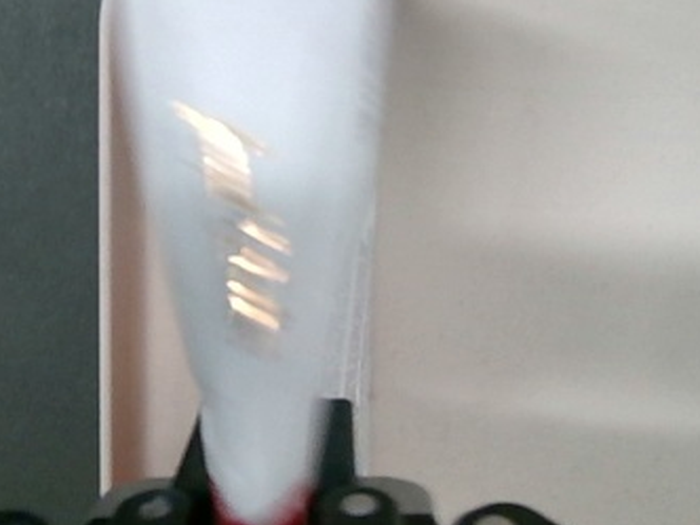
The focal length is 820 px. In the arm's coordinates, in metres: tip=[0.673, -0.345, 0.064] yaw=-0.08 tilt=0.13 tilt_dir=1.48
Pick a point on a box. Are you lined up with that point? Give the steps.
Box: at (663, 165)
Spot straight below the gripper: (269, 437)
Gap right in the picture ≈ 0.101 m
Gap up in the picture ≈ 0.052 m
Picture right, in the arm's axes = (cos(yaw), sin(yaw)) = (cos(-0.08), sin(-0.08)) = (0.997, -0.080)
Picture up, in the arm's axes = (-sin(yaw), cos(yaw)) = (0.080, 0.997)
Move = gap right · picture right + gap up · picture up = 0.101 · (0.997, -0.080) + 0.052 · (0.080, 0.997) = (0.105, 0.044) m
Target = tip + move = (0.673, -0.345) + (0.105, 0.044) = (0.778, -0.301) m
Length of the move = √(0.105² + 0.044²) = 0.114 m
Lined up (within 0.02 m)? 0.114 ≥ 0.02, so no
